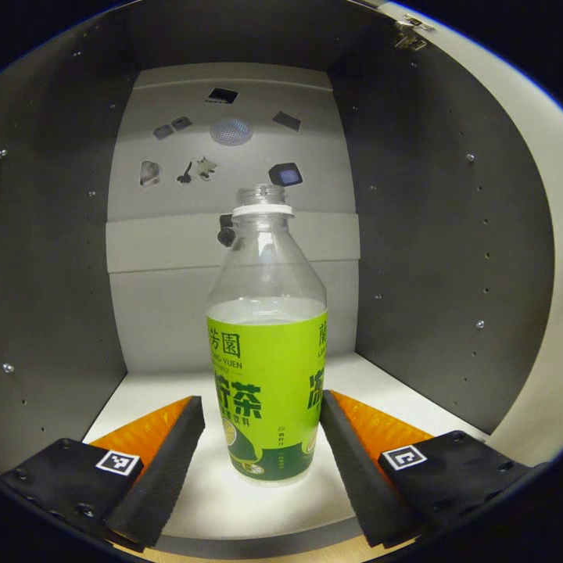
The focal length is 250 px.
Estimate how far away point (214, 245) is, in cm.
31.4
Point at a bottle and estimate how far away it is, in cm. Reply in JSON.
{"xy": [267, 303], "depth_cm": 10.6}
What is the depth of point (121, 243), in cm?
29.6
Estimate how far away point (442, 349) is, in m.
0.181
